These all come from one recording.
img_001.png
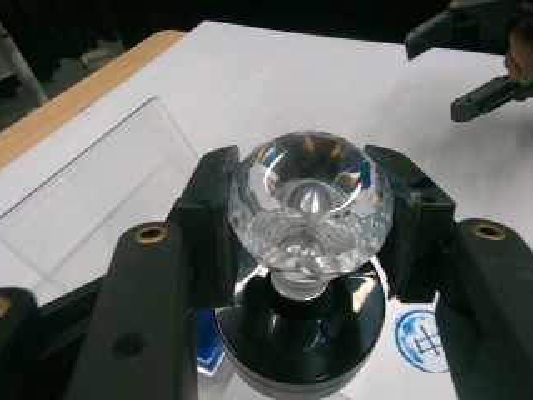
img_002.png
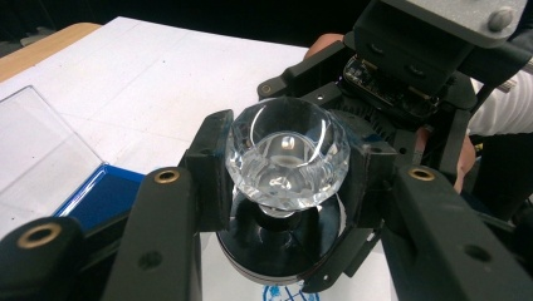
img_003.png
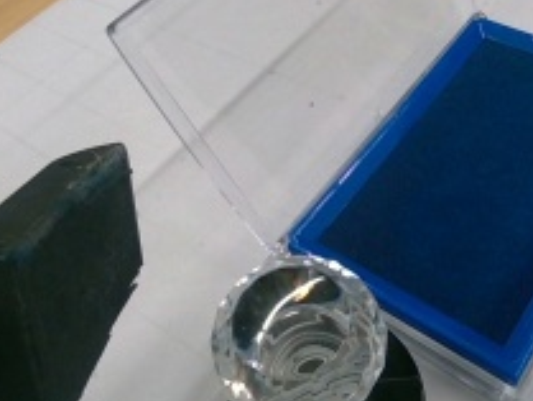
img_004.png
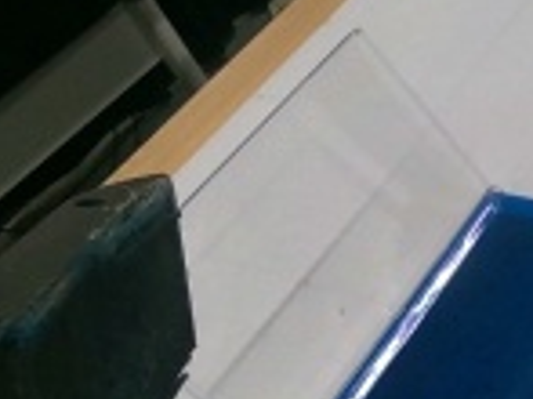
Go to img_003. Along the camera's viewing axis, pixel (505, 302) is 6.1 inches out.
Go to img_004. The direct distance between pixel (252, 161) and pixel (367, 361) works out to 3.2 inches.
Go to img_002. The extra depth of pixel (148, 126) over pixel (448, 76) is 8.7 inches.
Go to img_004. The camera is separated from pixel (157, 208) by 3.9 inches.
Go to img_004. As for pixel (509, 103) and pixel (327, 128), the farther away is pixel (509, 103).
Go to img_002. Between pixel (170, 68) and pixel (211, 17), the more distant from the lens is pixel (211, 17).
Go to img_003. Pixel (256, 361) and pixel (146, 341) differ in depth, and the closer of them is pixel (256, 361).
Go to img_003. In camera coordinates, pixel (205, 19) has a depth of 6.4 inches.
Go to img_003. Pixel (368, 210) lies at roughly 7.2 inches from the camera.
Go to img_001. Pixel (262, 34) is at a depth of 21.9 inches.
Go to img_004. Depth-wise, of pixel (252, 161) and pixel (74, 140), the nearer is pixel (252, 161).
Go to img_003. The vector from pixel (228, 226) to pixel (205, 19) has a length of 3.1 inches.
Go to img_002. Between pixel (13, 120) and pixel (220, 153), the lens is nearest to pixel (220, 153).
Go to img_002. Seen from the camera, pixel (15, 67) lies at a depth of 15.9 inches.
